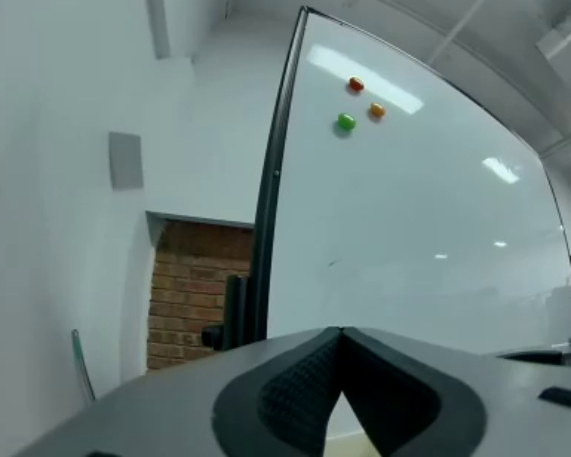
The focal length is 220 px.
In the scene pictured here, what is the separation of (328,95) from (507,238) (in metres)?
0.474

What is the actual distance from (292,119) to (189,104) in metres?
1.046

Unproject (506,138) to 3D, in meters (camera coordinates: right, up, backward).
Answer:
(0.724, 0.309, -0.487)

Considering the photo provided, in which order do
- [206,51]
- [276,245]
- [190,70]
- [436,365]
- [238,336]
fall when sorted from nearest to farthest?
[436,365] → [238,336] → [276,245] → [190,70] → [206,51]

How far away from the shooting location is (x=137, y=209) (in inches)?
33.78

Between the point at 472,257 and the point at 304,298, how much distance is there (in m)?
0.298

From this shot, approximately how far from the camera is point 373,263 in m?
0.244

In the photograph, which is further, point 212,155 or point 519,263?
point 212,155

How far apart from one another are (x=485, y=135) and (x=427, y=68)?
250 millimetres

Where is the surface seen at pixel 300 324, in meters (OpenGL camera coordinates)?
(0.012, -0.093, -0.209)

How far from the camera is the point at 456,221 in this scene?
29.9 centimetres

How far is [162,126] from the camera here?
0.918m

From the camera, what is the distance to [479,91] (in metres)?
1.519

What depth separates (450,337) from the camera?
0.239 metres

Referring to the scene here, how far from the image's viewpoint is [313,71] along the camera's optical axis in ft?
1.024

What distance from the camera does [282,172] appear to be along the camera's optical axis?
9.84 inches

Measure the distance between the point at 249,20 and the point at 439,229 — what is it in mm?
1997

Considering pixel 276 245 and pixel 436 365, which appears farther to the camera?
pixel 276 245

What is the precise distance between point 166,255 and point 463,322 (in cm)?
109.1

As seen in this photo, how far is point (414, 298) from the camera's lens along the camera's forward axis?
24.3cm

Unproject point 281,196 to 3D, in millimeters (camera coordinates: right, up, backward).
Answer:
(-5, 34, -242)

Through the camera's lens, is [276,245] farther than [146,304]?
No

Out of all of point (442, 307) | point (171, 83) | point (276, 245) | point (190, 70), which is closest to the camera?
point (276, 245)
